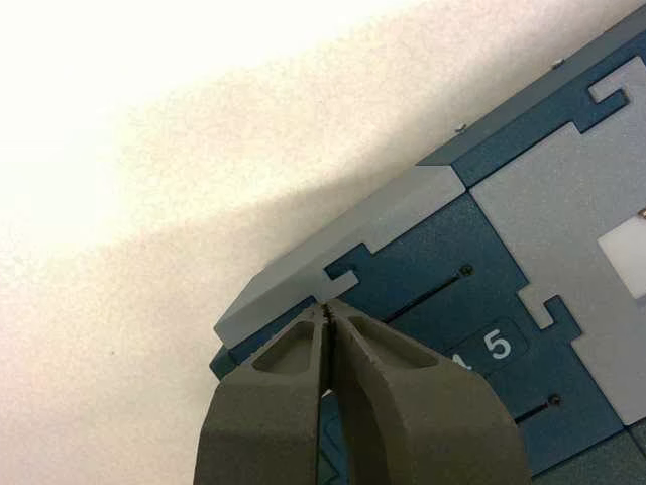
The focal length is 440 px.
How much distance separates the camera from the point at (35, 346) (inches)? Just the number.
9.9
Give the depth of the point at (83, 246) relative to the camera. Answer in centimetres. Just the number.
24.0
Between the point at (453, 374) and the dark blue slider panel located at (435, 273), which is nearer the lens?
point at (453, 374)
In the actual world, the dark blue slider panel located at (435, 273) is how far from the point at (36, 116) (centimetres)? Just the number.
22.3
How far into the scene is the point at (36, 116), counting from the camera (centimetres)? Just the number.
22.8
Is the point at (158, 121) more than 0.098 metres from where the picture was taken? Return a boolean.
true
